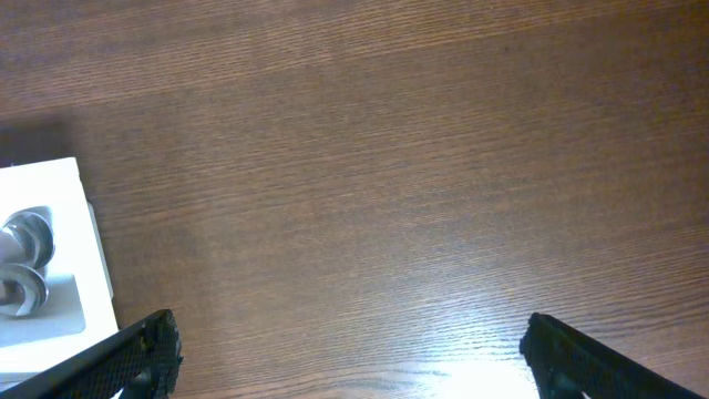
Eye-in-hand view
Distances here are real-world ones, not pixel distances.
Question: What is the direct line distance between the spot at pixel (x=382, y=293) and the spot at pixel (x=685, y=221)?
Answer: The distance is about 26.8 centimeters.

Question: Seen from the camera, which is farther off, the spot at pixel (x=575, y=367) or the spot at pixel (x=382, y=293)?
Answer: The spot at pixel (x=382, y=293), by depth.

Question: Is the spot at pixel (x=643, y=337) more than 18 centimeters from where the picture was taken? Write 1 for yes and 0 for no.
Answer: 1

